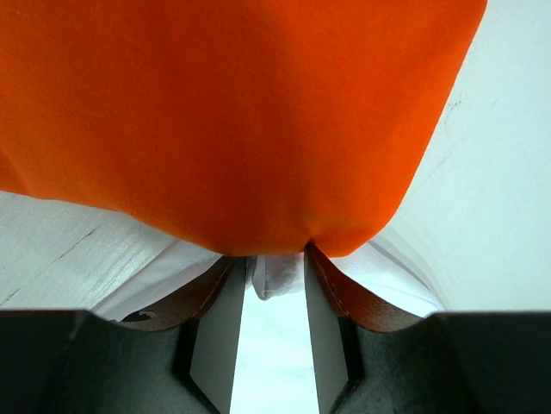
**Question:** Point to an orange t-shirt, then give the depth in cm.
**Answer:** [240, 112], 12.8 cm

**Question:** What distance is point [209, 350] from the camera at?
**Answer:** 7.4 cm

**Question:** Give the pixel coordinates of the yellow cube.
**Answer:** not in view

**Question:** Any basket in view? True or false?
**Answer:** false

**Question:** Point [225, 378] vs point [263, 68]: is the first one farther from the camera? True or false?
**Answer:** false

